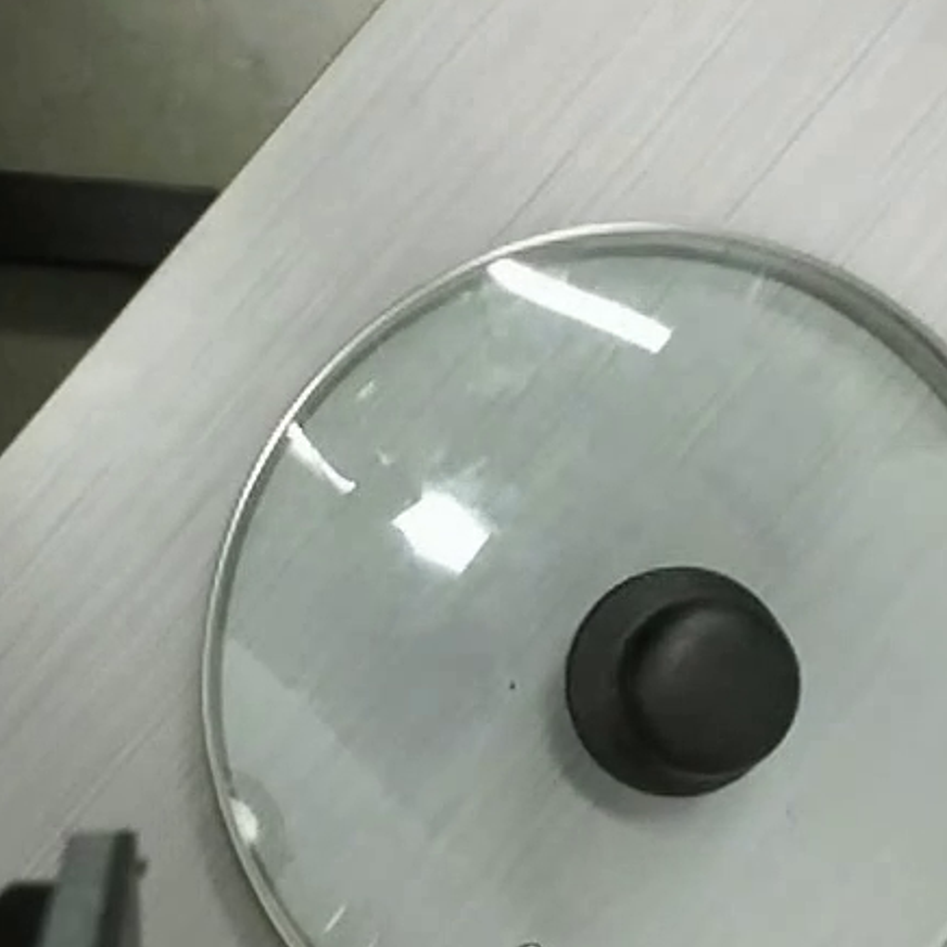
Jaw opening for the dark knob in centimetres? Answer: The dark knob measures 6.0 centimetres across.
Distance, the lid at column 646, row 611 to the dark knob at column 685, row 687 in centimetres? Answer: The distance separating the lid at column 646, row 611 and the dark knob at column 685, row 687 is roughly 2.5 centimetres.
camera to the dark knob distance pls
Answer in centimetres. Answer: The dark knob sits 41.1 centimetres from the camera.
